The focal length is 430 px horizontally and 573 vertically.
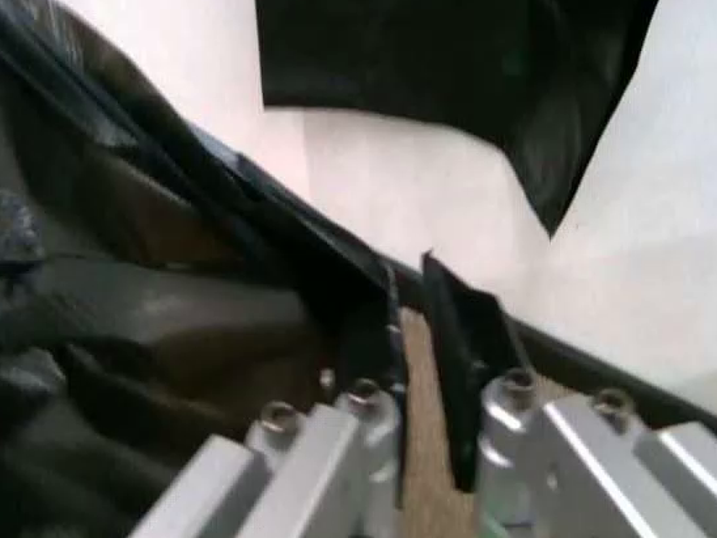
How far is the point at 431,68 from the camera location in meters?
0.365

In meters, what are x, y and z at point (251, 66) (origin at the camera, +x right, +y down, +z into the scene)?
(-0.111, -0.158, 0.448)

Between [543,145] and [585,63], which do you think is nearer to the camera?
[585,63]

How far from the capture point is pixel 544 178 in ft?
1.113

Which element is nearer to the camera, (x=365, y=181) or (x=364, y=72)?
(x=364, y=72)

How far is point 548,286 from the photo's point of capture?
1.508ft

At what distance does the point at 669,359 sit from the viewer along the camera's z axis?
1.477ft

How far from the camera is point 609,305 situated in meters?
0.442

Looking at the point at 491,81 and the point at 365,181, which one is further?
the point at 365,181

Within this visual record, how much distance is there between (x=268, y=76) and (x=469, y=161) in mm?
196

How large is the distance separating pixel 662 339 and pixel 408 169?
0.983ft

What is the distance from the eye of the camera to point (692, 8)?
28.4 cm

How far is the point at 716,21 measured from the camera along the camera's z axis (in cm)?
28.3

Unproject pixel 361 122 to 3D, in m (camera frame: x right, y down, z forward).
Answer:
(0.003, -0.112, 0.439)

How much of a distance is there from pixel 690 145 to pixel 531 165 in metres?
0.119

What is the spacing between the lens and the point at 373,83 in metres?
0.378

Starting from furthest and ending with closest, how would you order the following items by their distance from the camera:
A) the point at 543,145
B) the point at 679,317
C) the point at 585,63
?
1. the point at 679,317
2. the point at 543,145
3. the point at 585,63

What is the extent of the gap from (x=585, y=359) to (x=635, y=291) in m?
0.100

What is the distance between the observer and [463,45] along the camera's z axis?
0.347m

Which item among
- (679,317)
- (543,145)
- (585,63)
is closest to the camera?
(585,63)

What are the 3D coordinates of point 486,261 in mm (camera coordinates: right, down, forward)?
(143, -6, 475)

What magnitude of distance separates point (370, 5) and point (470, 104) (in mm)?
106

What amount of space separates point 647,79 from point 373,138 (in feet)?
0.779
